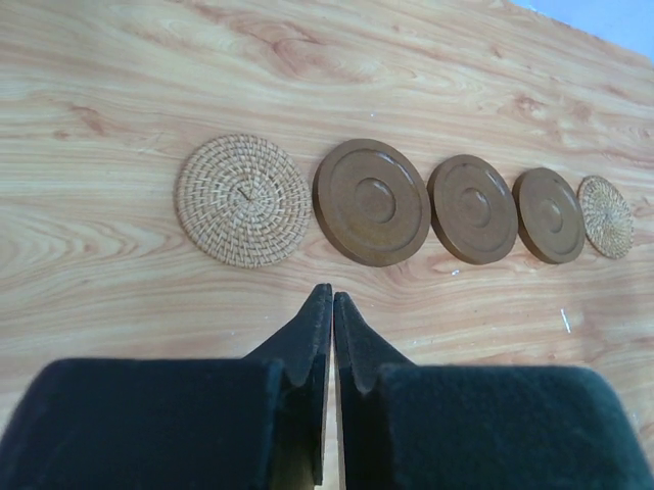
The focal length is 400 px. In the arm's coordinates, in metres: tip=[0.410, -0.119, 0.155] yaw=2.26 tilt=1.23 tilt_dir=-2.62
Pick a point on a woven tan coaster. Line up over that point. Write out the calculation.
Woven tan coaster: at (241, 193)
Going straight down, the gripper lands at: (244, 333)
Offset right in the image ≈ -0.014 m
Offset up in the image ≈ 0.097 m
Image right, in the arm's axes = (cos(yaw), sin(yaw)) = (cos(2.26), sin(2.26)) = (-0.636, 0.772)
Image up, in the arm's axes = (-sin(yaw), cos(yaw)) = (-0.772, -0.636)
Move = offset right * image right + offset up * image up = -0.014 * (-0.636, 0.772) + 0.097 * (-0.772, -0.636) = (-0.066, -0.073) m
New position = tip + move = (0.410, -0.119) + (-0.066, -0.073) = (0.344, -0.192) m
Distance to move = sqrt((-0.066)^2 + (-0.073)^2) = 0.098 m
Already lined up (within 0.02 m)? 0.098 >= 0.02, so no
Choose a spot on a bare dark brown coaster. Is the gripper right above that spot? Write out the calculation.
Bare dark brown coaster: at (553, 232)
Going straight down, the gripper lands at: (244, 333)
Offset right in the image ≈ 0.324 m
Offset up in the image ≈ 0.131 m
Image right, in the arm's axes = (cos(yaw), sin(yaw)) = (cos(2.26), sin(2.26)) = (-0.636, 0.772)
Image up, in the arm's axes = (-sin(yaw), cos(yaw)) = (-0.772, -0.636)
Move = offset right * image right + offset up * image up = 0.324 * (-0.636, 0.772) + 0.131 * (-0.772, -0.636) = (-0.307, 0.167) m
New position = tip + move = (0.410, -0.119) + (-0.307, 0.167) = (0.103, 0.048) m
Distance to move = sqrt((-0.307)^2 + 0.167^2) = 0.349 m
Lined up (within 0.02 m)? 0.349 >= 0.02, so no
